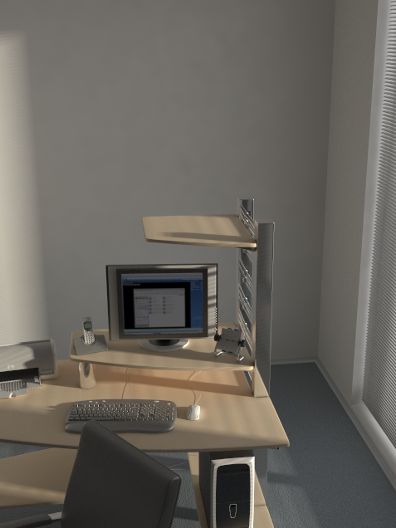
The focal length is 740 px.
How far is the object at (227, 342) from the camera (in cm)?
343.9
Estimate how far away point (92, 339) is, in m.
3.456
